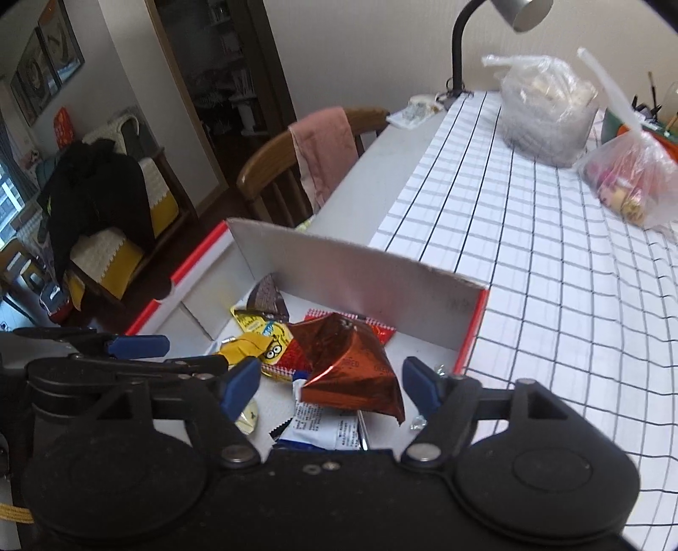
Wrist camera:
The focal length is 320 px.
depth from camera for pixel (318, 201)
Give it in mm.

Approximately 790mm.

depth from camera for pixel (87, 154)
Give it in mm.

Approximately 1136mm.

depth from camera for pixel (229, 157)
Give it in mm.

Approximately 2529mm.

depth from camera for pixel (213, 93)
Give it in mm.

Approximately 2742mm.

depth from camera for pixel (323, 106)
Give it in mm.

Approximately 1012mm.

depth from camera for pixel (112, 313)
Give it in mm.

Approximately 1469mm.

